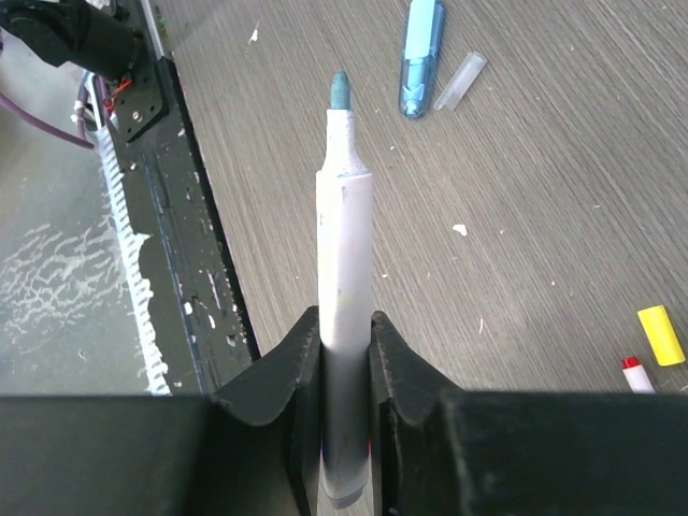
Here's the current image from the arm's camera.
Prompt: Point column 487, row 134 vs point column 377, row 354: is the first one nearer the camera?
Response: no

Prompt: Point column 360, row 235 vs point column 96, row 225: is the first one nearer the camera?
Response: yes

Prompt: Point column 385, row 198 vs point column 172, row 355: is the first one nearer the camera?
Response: yes

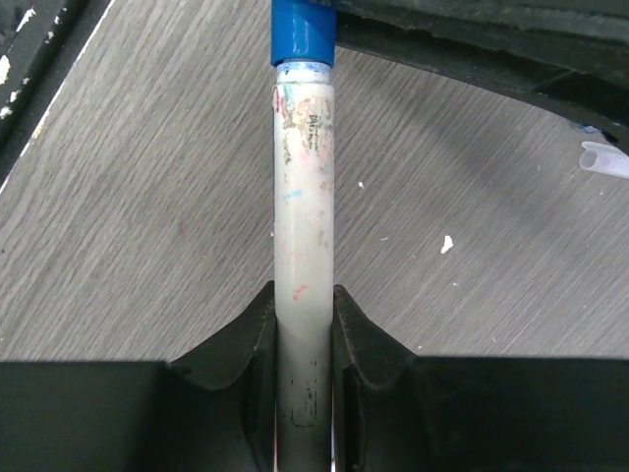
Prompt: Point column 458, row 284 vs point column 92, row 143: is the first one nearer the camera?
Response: no

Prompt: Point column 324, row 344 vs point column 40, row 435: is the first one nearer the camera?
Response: no

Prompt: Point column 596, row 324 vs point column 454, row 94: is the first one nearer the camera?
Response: no

